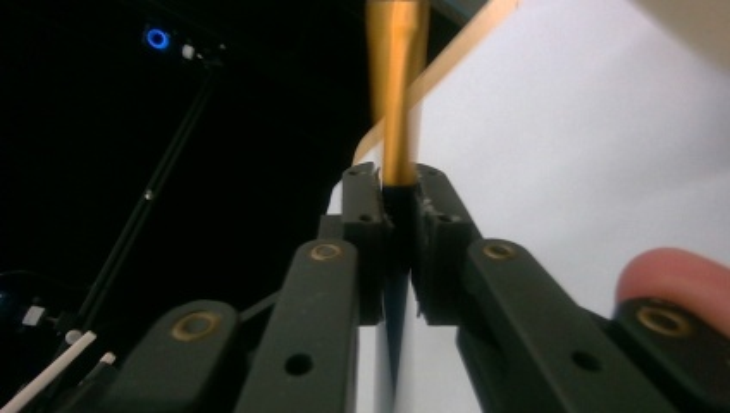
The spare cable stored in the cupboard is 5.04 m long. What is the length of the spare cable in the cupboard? 5.04 m
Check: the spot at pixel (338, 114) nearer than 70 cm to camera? No.
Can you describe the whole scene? A dark gripper holds a slender object that is yellow-orange above and dark below, in front of a plain white surface with a tan edge. The background on the left is mostly black, with a thin pole and a small blue light. Something rounded and pinkish shows at the right edge.
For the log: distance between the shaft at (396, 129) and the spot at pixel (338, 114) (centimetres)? Around 138.2 cm.
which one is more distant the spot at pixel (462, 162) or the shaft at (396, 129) The spot at pixel (462, 162).
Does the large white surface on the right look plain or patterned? It looks plain, with no printed pattern on it.
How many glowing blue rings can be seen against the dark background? There is one glowing blue ring.
